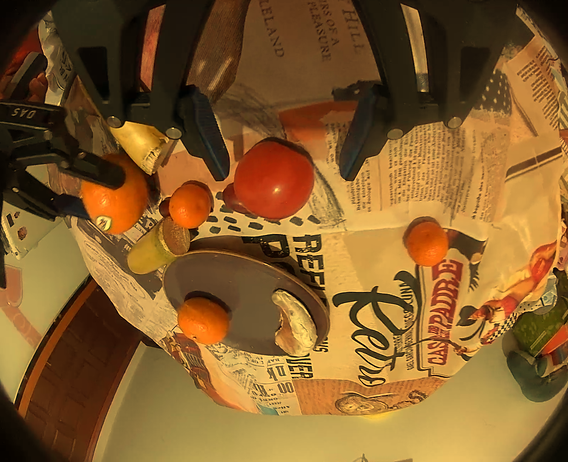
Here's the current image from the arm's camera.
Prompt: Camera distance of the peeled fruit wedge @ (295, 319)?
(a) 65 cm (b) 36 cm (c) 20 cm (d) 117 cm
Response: (c)

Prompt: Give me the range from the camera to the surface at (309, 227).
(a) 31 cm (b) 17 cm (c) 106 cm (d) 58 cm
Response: (b)

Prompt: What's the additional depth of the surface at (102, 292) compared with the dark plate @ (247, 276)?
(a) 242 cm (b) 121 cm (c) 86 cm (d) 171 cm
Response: (b)

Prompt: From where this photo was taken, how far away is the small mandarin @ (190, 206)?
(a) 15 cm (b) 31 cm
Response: (a)

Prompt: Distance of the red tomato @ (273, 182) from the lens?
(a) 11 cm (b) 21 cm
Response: (a)

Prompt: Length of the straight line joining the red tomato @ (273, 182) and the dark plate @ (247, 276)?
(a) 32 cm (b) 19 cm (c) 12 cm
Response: (c)

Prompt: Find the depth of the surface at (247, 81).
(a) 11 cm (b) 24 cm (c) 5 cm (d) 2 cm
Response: (a)

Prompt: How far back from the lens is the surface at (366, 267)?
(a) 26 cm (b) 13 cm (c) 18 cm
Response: (c)

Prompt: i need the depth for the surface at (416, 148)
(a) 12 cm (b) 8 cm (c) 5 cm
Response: (a)

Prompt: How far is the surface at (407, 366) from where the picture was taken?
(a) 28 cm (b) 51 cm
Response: (a)

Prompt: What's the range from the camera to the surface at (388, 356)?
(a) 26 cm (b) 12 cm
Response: (a)

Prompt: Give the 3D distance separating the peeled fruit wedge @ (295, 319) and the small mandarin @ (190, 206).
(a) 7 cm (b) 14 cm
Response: (b)

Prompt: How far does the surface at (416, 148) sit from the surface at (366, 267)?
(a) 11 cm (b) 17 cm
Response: (a)

